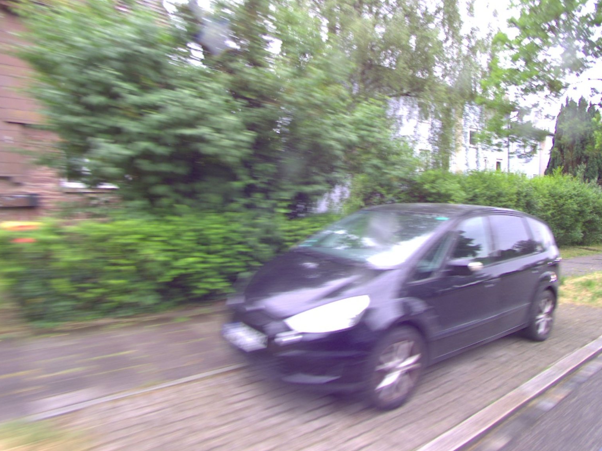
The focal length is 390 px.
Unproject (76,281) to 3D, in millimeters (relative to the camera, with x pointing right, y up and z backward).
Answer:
(-2815, -672, -5136)

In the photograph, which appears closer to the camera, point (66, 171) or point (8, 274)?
point (8, 274)

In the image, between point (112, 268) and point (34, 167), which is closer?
point (112, 268)

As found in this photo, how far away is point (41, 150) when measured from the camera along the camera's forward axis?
6213mm

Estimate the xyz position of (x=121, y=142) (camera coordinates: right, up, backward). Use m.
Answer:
(-2.39, 1.07, -5.41)

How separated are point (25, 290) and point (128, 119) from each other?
2501 mm

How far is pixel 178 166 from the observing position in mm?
6783

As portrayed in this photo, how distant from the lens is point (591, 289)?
25.1 feet

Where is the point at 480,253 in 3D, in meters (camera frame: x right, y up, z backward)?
(1.93, -0.28, -4.07)

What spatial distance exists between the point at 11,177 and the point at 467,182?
43.4 ft

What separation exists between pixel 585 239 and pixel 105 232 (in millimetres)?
23505

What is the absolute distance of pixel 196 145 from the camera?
17.6ft

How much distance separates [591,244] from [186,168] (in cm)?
2267

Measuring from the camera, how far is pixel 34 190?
11210 mm

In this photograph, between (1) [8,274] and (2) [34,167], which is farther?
(2) [34,167]

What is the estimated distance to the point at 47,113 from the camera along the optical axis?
5.42m

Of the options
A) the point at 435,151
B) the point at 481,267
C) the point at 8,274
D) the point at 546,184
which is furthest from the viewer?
the point at 546,184

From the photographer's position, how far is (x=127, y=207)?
577cm

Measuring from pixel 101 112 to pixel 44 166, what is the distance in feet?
4.75

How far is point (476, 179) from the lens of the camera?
43.7 ft

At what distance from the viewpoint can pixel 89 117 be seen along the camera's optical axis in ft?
17.7

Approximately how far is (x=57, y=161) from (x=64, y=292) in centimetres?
203

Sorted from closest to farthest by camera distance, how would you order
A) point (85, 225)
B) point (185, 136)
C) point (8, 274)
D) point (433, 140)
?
point (8, 274)
point (85, 225)
point (185, 136)
point (433, 140)
